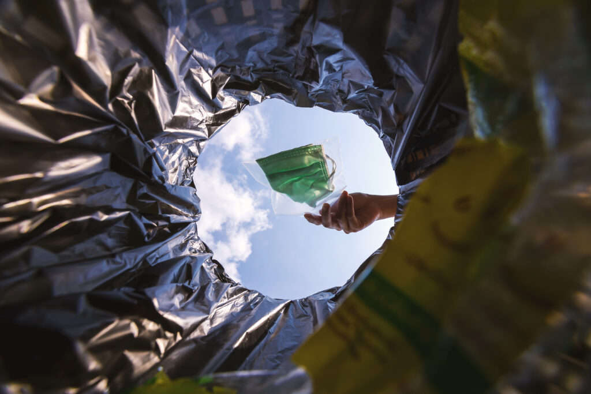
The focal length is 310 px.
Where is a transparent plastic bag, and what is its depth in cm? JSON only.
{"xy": [310, 197], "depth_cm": 64.9}
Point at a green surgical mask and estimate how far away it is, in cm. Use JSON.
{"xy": [299, 173], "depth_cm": 61.6}
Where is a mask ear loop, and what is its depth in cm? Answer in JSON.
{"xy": [331, 172], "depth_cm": 63.9}
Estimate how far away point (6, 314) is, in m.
0.33
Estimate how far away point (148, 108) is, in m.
0.44
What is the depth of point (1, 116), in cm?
33.3
